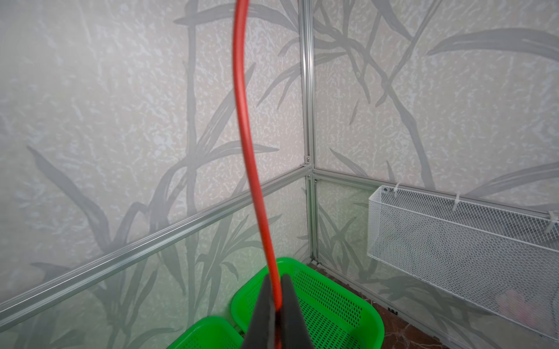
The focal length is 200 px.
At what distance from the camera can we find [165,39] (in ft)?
1.247

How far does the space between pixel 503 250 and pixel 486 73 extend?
1.059ft

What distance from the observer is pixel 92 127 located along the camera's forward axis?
13.08 inches

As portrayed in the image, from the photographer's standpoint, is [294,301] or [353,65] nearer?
[294,301]

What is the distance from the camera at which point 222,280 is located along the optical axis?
579 mm

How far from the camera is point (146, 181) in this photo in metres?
0.402

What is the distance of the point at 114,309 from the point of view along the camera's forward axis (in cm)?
39.9

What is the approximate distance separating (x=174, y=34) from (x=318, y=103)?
1.476ft

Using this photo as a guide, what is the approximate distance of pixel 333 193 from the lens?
0.737 meters

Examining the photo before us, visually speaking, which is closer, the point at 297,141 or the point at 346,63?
the point at 346,63

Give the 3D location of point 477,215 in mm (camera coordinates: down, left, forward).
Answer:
(88, -447, 438)

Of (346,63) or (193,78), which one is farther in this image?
(346,63)

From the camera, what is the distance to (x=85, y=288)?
329mm

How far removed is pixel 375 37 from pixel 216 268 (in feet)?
2.383

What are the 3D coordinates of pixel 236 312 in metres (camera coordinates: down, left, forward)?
(0.366, 0.117, 0.550)

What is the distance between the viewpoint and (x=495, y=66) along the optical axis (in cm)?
38.3

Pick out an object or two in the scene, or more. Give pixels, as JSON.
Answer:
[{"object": "red cable", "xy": [245, 136]}]

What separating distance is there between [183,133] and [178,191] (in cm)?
12.5
